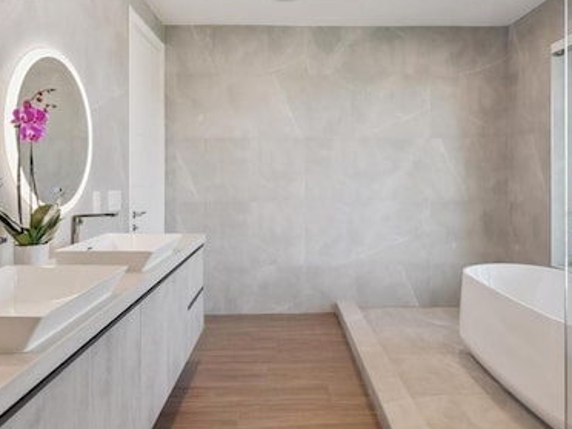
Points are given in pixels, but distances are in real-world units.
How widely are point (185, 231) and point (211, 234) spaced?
23cm

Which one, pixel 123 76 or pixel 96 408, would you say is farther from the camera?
pixel 123 76

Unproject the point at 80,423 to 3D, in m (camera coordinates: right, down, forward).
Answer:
(-0.54, 0.54, 1.26)

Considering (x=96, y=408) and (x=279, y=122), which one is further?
(x=279, y=122)

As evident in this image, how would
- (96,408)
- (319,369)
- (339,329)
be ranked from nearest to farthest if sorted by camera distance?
(96,408) → (319,369) → (339,329)

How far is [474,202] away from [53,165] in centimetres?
349

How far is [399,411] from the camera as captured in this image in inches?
90.6

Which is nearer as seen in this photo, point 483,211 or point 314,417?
point 314,417

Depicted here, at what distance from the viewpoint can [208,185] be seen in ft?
13.6

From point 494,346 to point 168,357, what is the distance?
1824 mm

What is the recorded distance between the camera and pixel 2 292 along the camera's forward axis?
4.89 feet

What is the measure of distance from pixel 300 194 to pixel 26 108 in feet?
8.55

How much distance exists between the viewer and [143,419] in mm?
1797

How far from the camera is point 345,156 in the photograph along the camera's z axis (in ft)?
13.6

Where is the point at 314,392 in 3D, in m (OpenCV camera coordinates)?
(0.17, 1.02, 2.74)

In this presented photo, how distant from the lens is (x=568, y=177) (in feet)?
6.57

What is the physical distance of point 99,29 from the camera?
264cm

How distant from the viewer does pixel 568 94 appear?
1977mm

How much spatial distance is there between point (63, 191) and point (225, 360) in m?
1.59

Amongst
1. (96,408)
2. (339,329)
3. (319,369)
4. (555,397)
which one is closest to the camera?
(96,408)

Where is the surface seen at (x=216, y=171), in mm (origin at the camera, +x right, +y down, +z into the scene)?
(-626, -396, 4131)

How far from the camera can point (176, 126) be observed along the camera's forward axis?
409 centimetres

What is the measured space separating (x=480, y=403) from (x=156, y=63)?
3437 millimetres
